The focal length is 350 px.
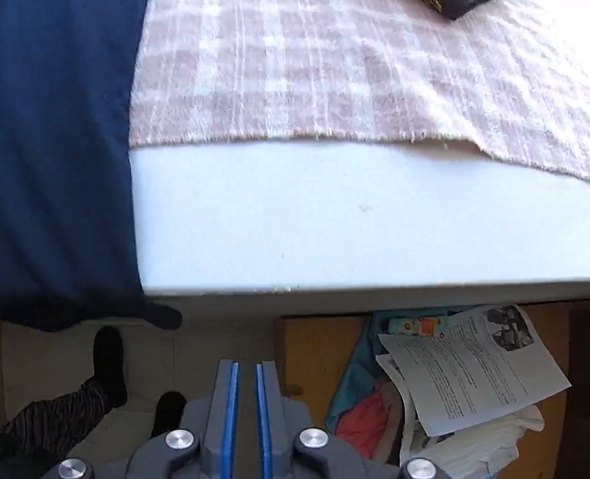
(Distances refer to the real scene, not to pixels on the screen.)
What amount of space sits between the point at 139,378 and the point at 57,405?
0.36 meters

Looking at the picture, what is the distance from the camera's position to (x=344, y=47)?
184mm

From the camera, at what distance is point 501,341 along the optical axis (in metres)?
0.48

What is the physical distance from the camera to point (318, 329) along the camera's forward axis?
1.865 ft

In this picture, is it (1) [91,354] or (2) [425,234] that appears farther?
(1) [91,354]

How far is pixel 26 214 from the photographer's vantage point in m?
0.15

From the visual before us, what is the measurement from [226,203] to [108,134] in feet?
0.25

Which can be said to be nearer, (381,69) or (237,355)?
(381,69)

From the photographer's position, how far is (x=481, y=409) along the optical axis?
389 mm

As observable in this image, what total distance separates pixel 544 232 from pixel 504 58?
0.13 m

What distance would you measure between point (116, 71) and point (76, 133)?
46 millimetres

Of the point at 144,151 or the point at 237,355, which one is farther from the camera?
the point at 237,355

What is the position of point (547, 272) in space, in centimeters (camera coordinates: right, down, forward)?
(14.8, 1.3, 16.5)

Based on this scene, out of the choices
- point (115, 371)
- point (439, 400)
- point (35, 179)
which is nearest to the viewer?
point (35, 179)

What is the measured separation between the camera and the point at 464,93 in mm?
179

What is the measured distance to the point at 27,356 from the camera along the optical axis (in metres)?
0.88

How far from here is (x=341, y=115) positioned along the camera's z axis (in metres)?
0.17

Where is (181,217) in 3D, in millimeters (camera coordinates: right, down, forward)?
(-53, -11, 159)

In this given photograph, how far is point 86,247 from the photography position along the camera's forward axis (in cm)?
15.1

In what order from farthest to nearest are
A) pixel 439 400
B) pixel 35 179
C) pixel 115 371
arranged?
pixel 115 371 > pixel 439 400 > pixel 35 179

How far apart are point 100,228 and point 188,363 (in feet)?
2.92

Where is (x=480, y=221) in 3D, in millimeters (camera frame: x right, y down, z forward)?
(98, -12, 166)

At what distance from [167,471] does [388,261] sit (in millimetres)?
126
